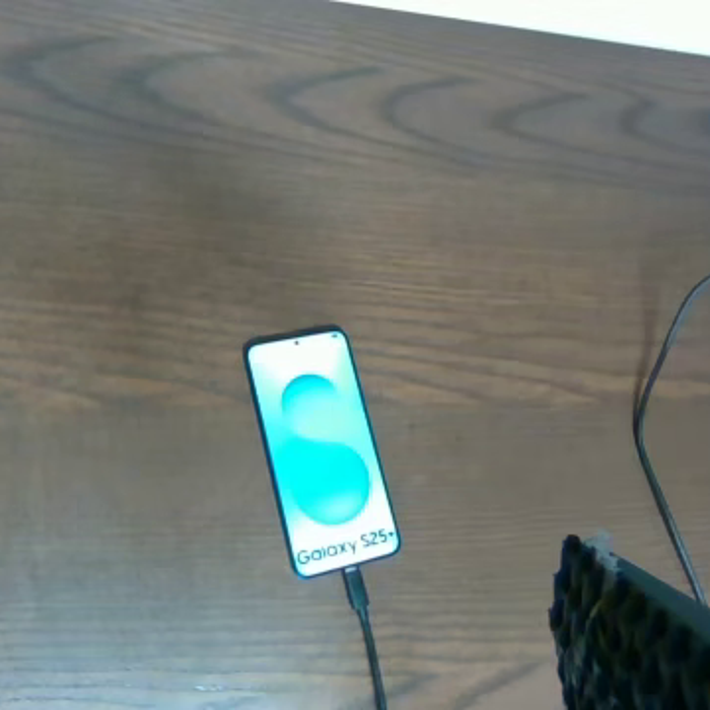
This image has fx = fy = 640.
At its longest, the phone at [334, 503] measures roughly 15.8 cm.
A gripper closing on the phone at [334, 503] needs an opening of about 7.3 cm.
The distance from the camera to the phone at [334, 503] is 41.8 cm.
